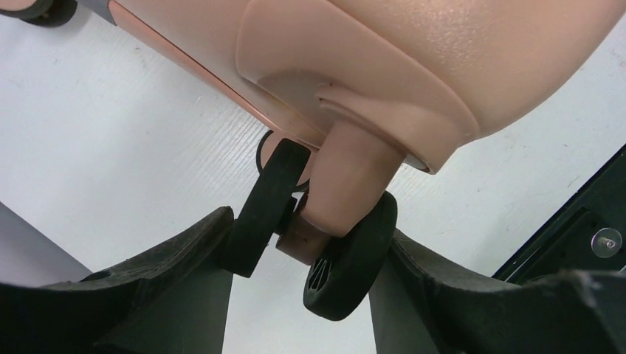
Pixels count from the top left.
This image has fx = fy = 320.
Prompt: From the viewpoint of this shot, is the point at (500, 238) under 70 cm away? (yes/no)
Response: Yes

Prompt: Who's closer to the camera, the point at (407, 117) or the point at (265, 324)? Tell me briefly.
Response: Going with the point at (407, 117).

Prompt: How far away from the viewer does the point at (517, 188) sit? I need it in cm. Tell me briefly.
Response: Maybe 30.4 cm.

Prompt: What's the depth to the point at (590, 134)? I need it in cm. Tell me briefly.
Response: Somewhere near 29.7 cm.

Prompt: Give me the range from the camera to the point at (64, 235). I need it in cm. Answer in a sentence.
Response: The depth is 30.6 cm.

Prompt: The point at (70, 80) closer than 67 cm to the lens? (yes/no)
Response: Yes

